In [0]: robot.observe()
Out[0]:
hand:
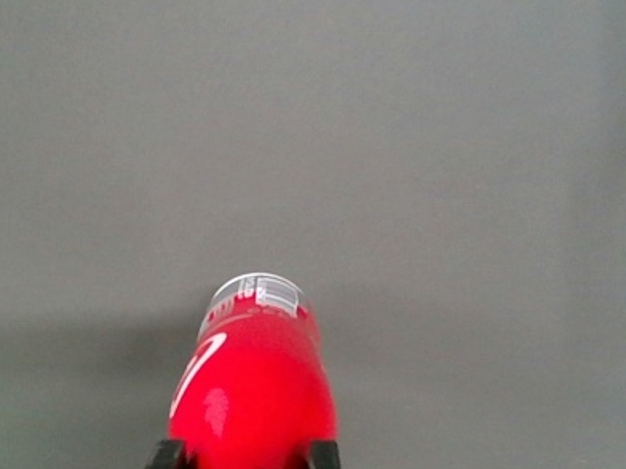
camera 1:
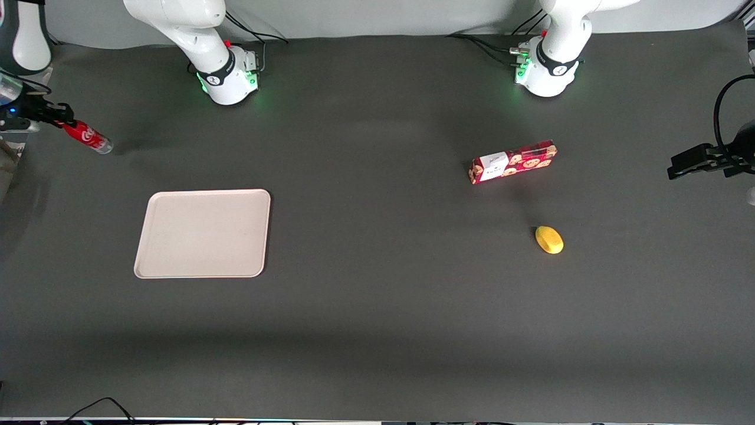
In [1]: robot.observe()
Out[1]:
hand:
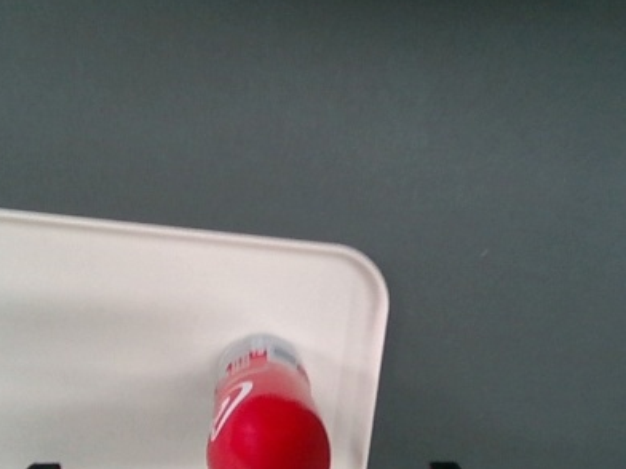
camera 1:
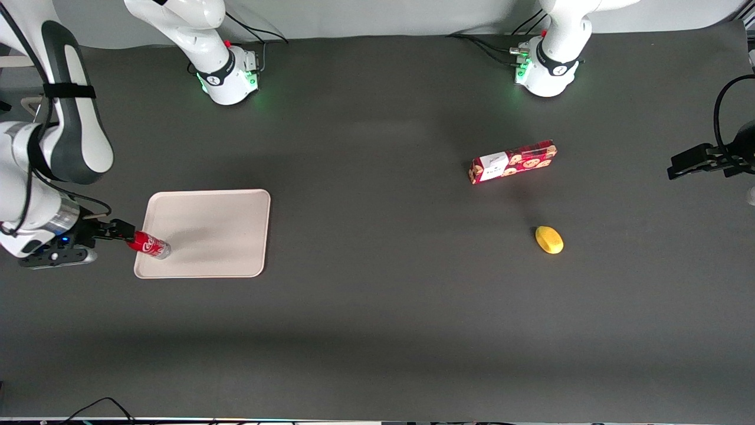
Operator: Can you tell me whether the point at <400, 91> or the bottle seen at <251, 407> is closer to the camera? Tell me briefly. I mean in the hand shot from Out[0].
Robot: the bottle seen at <251, 407>
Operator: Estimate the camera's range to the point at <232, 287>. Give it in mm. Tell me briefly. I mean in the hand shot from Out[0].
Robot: Approximately 267 mm.
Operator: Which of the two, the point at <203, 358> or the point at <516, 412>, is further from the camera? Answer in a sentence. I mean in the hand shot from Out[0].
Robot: The point at <516, 412> is more distant.
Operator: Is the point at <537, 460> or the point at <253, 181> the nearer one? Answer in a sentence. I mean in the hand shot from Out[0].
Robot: That would be the point at <253, 181>.
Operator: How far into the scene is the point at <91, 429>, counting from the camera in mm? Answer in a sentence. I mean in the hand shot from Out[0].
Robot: It's 351 mm away.
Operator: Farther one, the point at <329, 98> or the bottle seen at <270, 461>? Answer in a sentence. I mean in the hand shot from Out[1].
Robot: The point at <329, 98> lies farther out.
